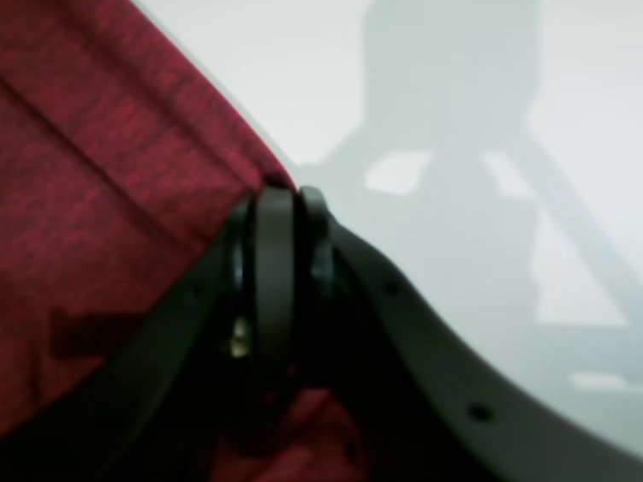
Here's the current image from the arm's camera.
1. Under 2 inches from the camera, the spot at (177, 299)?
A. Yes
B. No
B
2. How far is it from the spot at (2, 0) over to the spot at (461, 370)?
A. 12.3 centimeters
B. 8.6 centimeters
A
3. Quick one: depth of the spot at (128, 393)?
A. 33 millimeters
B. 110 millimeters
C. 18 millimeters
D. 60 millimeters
D
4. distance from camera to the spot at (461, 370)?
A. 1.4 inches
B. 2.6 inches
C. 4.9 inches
B
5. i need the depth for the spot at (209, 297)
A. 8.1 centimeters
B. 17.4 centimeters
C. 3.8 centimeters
A
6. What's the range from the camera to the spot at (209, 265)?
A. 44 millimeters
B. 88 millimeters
B
